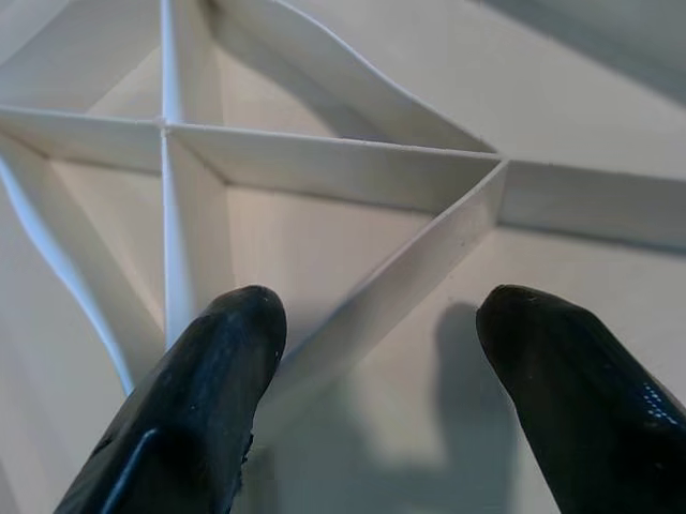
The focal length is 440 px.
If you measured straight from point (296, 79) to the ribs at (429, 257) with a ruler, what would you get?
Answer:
89 millimeters.
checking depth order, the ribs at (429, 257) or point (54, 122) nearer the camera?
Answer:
The ribs at (429, 257).
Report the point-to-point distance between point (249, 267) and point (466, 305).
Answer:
68 millimeters.
